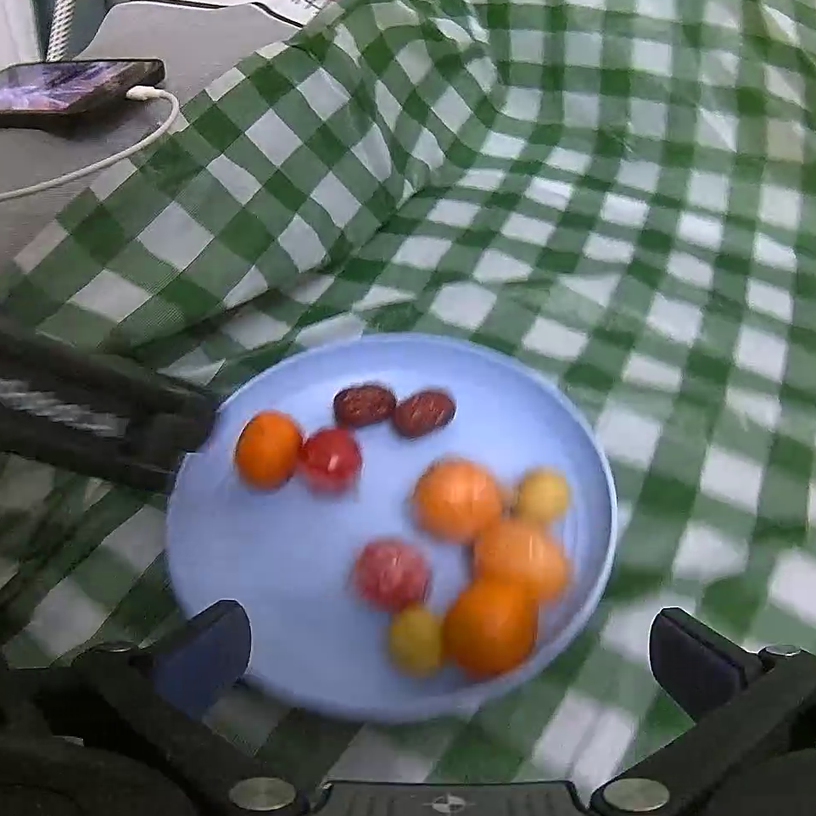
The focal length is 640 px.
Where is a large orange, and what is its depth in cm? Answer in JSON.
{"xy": [490, 627], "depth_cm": 22.7}
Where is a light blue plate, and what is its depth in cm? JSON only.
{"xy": [269, 572], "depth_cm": 27.0}
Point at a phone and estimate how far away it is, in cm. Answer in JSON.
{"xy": [57, 87], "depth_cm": 27.0}
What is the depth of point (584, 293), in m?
0.391
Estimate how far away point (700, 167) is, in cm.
46.2
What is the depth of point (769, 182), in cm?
43.6
